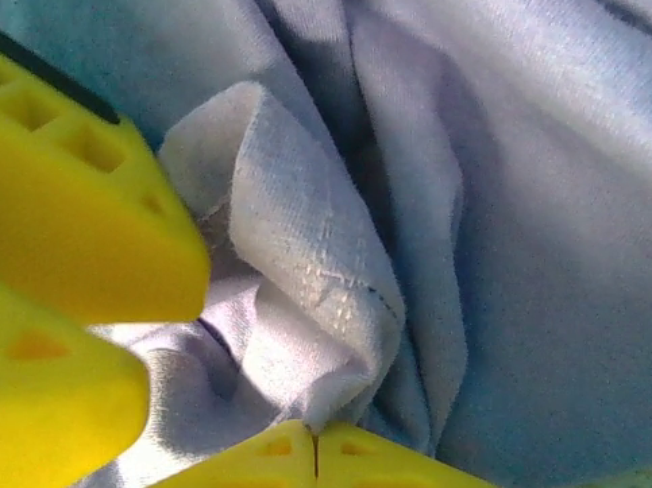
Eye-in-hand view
larger camera distance the surface at (415, 263) or the surface at (234, 364)	the surface at (234, 364)
the surface at (327, 196) z distance from camera	7.9 centimeters
the surface at (316, 465) depth estimate	7.3 centimeters
depth to the surface at (636, 403)	9.0 centimeters
